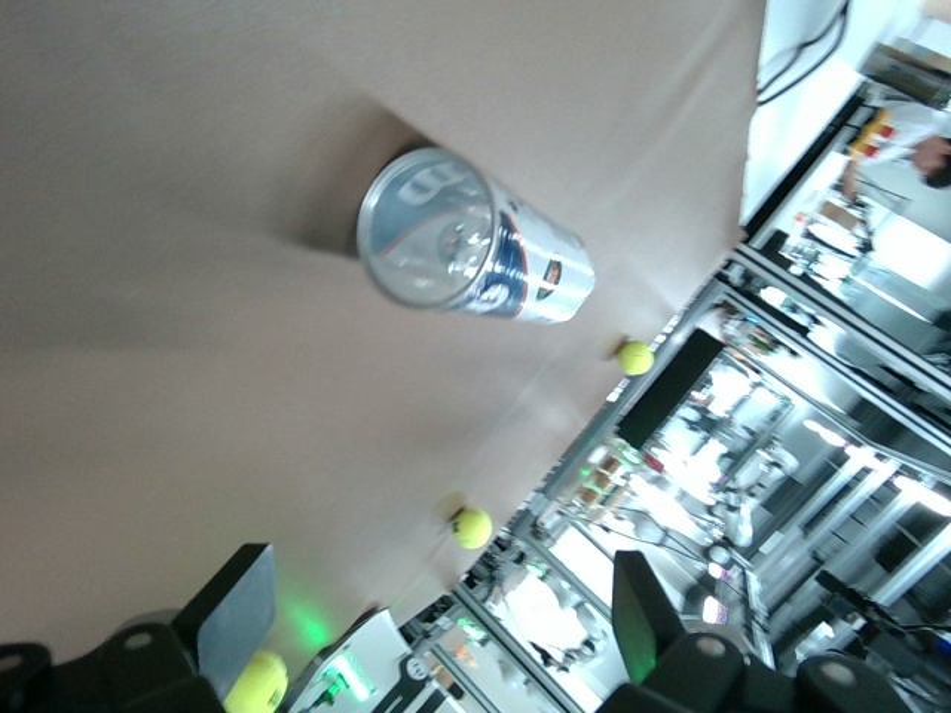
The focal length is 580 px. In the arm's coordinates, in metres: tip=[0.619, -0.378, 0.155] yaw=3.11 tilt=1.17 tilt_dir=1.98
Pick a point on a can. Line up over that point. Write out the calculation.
Can: pixel (476, 244)
Where the gripper would land: (141, 267)
Error right in the image: about 0.128 m
Error up in the image: about -0.054 m, after correcting for the viewing angle (in raw pixels, the point is above the landing spot)
Image right, in the arm's axes = (cos(yaw), sin(yaw)) = (cos(3.11), sin(3.11)) = (-1.000, 0.032)
Image up, in the arm's axes = (-sin(yaw), cos(yaw)) = (-0.032, -1.000)
Move = error right * image right + error up * image up = 0.128 * (-1.000, 0.032) + (-0.054) * (-0.032, -1.000) = (-0.126, 0.058) m
Target = tip + move = (0.619, -0.378) + (-0.126, 0.058) = (0.493, -0.320) m
Distance to move = sqrt((-0.126)^2 + 0.058^2) = 0.139 m
Lined up before moving (within 0.02 m)? 0.139 >= 0.02, so no
